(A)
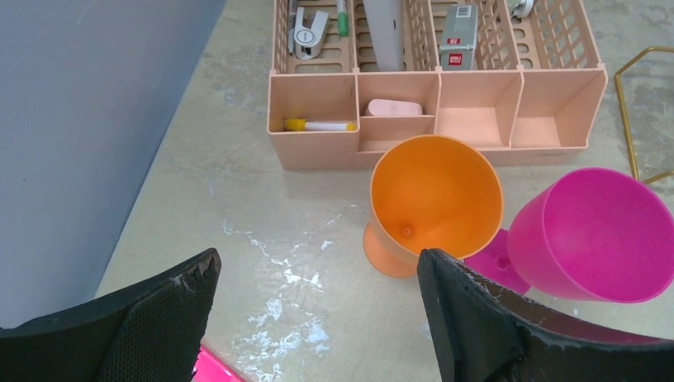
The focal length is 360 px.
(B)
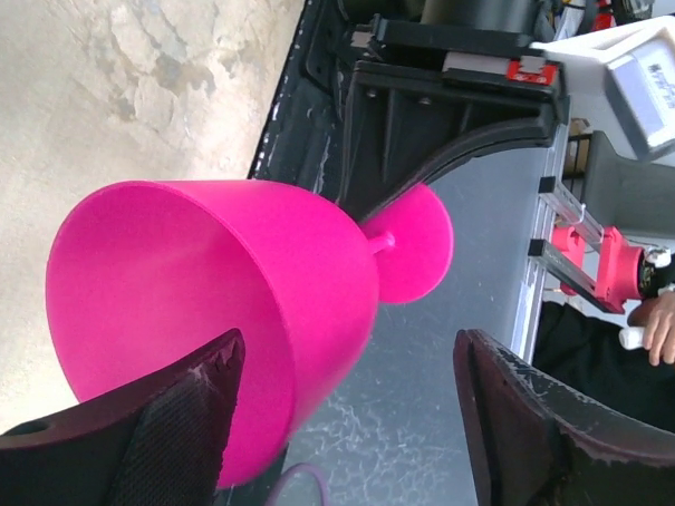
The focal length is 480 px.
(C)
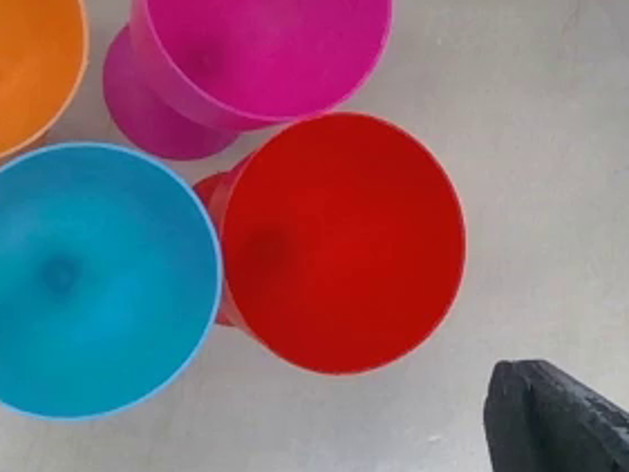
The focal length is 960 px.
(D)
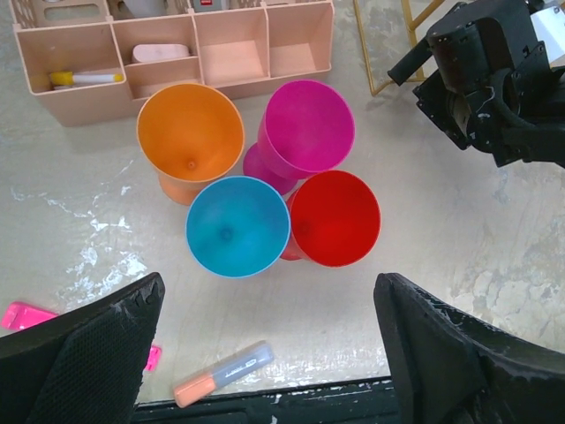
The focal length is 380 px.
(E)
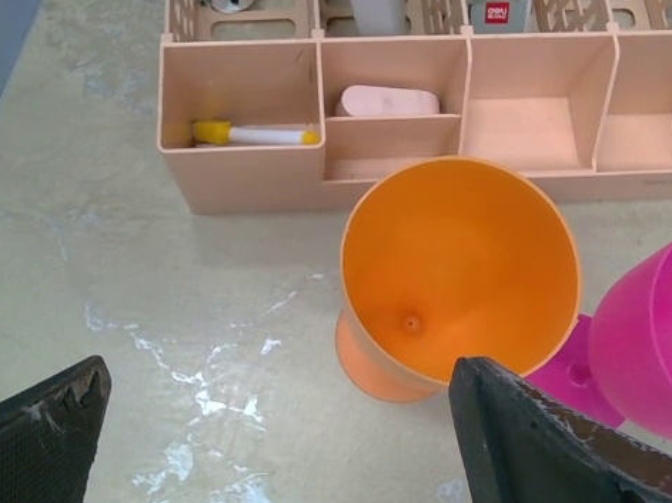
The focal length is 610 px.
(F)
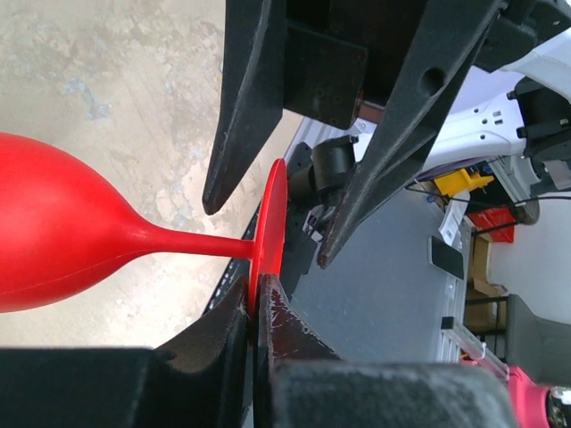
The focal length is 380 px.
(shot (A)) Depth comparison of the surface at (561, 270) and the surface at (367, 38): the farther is the surface at (367, 38).
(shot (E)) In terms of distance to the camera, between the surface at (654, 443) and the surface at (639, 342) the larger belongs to the surface at (654, 443).
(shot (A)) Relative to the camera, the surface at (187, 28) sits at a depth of 45.2 centimeters.
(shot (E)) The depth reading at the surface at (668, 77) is 37.5 centimeters.
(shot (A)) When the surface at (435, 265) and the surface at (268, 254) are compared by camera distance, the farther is the surface at (268, 254).
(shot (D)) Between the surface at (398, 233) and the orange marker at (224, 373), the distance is 28.9 centimeters.
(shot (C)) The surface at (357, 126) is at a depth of 31.7 centimeters.
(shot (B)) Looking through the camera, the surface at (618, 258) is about 91.1 centimeters away.
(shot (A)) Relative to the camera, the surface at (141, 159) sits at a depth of 42.3 centimeters.
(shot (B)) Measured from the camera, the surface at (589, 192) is 203.3 centimeters away.
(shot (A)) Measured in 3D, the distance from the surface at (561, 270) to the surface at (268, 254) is 26.8 centimeters.
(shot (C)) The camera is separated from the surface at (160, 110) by 42.2 centimeters.
